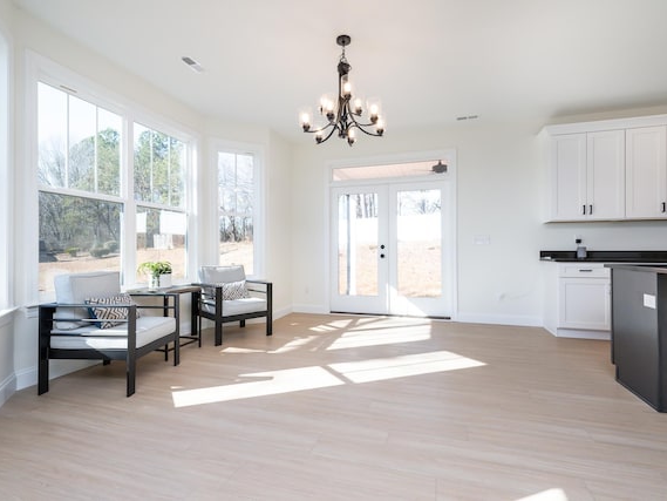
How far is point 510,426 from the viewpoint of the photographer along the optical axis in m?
2.16

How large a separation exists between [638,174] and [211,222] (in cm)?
528

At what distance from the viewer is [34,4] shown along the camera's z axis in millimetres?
2649

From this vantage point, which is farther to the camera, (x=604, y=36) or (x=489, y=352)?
(x=489, y=352)

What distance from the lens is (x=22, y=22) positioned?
8.93 ft

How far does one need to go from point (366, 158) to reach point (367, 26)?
2831 mm

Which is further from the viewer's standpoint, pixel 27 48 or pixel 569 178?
pixel 569 178

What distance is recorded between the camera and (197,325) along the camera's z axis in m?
4.50

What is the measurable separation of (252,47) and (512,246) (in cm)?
410

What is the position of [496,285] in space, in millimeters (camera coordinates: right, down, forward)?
(2298, 498, 5075)

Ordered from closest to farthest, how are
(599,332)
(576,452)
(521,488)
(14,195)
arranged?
(521,488)
(576,452)
(14,195)
(599,332)

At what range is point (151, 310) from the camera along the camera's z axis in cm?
398

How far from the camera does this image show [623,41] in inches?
118

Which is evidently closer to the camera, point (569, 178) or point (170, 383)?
point (170, 383)

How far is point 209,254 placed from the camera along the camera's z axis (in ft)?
15.7

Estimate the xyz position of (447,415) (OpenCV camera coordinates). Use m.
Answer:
(0.73, 1.06, 2.30)

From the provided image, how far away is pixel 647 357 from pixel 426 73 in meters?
3.01

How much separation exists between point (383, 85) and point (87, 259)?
135 inches

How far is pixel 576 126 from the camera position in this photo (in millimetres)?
4388

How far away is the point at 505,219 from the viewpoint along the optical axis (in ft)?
16.5

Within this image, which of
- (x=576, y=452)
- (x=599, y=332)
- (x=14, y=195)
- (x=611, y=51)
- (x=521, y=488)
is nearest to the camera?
(x=521, y=488)

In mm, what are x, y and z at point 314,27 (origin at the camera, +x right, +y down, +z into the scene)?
(-151, -1770, 2849)

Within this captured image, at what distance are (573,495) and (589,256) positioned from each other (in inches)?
155
